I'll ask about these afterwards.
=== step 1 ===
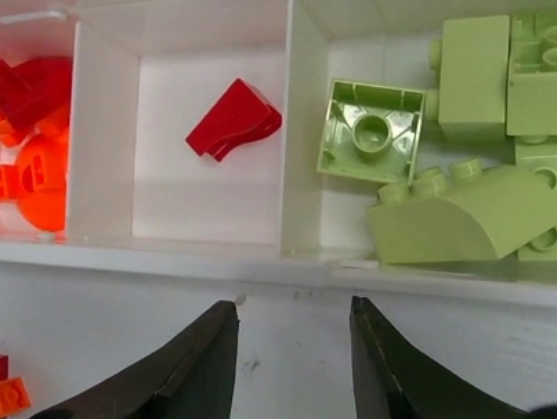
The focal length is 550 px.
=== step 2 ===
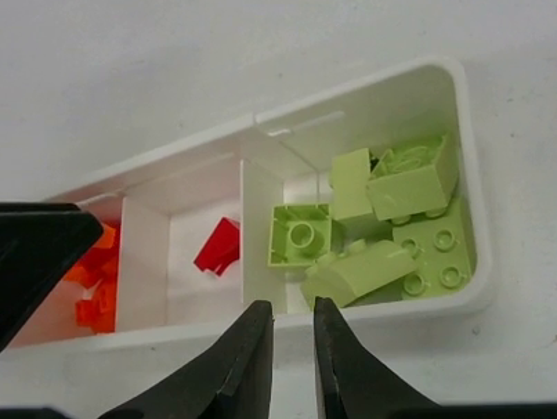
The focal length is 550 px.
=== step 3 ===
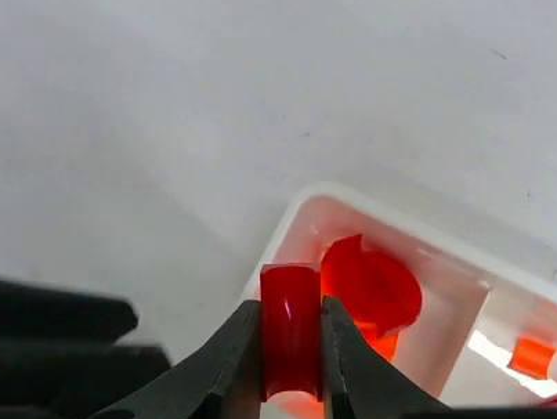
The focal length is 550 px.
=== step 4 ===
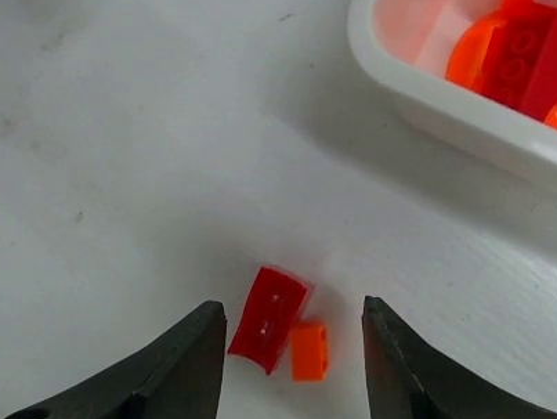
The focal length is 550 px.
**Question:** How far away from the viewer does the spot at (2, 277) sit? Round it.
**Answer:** 8 inches.

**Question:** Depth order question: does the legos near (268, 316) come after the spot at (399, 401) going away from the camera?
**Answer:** Yes.

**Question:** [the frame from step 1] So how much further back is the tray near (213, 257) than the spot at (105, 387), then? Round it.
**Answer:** 3 inches.

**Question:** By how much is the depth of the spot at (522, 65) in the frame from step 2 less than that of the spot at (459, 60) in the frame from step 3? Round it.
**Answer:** 2 inches.

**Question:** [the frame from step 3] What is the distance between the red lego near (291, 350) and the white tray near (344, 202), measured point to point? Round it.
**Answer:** 4 inches.

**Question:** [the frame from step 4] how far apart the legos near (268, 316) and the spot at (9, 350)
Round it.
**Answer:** 4 inches.

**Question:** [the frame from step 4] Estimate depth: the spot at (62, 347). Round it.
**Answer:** 8 inches.

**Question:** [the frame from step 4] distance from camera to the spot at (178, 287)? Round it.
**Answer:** 7 inches.

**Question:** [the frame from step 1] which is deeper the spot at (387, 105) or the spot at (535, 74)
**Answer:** The spot at (387, 105).

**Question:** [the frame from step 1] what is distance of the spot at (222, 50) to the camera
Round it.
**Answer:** 9 inches.

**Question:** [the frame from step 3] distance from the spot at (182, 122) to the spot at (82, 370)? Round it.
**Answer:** 7 inches.

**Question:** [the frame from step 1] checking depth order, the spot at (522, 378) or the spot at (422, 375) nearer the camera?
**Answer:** The spot at (422, 375).

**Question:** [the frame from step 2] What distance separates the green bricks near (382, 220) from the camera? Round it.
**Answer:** 9 inches.

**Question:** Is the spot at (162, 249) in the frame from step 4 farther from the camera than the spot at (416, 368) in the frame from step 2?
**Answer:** No.

